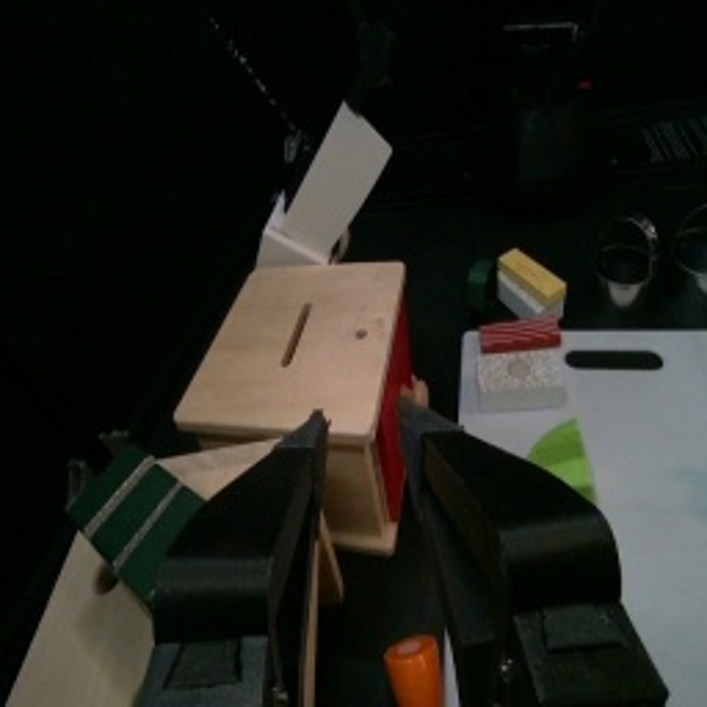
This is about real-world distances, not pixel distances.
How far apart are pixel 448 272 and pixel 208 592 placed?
1.503 feet

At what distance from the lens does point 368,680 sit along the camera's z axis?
0.263 m

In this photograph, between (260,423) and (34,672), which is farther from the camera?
(260,423)

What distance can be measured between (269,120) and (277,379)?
55.2 cm

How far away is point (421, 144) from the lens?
68.9cm

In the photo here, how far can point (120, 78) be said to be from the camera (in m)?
0.451

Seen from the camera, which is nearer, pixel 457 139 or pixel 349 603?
pixel 349 603

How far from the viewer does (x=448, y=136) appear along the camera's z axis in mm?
684

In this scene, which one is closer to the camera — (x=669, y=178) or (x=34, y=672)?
(x=34, y=672)

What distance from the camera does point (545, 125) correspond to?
1.659 ft

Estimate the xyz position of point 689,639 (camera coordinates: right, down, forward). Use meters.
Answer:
(0.189, 0.120, 0.243)

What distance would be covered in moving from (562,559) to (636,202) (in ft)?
1.800

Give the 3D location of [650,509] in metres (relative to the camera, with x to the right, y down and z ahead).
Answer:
(0.200, 0.078, 0.290)

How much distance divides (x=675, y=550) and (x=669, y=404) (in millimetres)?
100

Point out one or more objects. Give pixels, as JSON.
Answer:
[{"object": "slotted holder", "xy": [299, 346]}]

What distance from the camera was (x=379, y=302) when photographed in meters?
0.320

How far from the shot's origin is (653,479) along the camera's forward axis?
0.993 ft

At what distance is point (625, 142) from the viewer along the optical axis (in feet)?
1.910
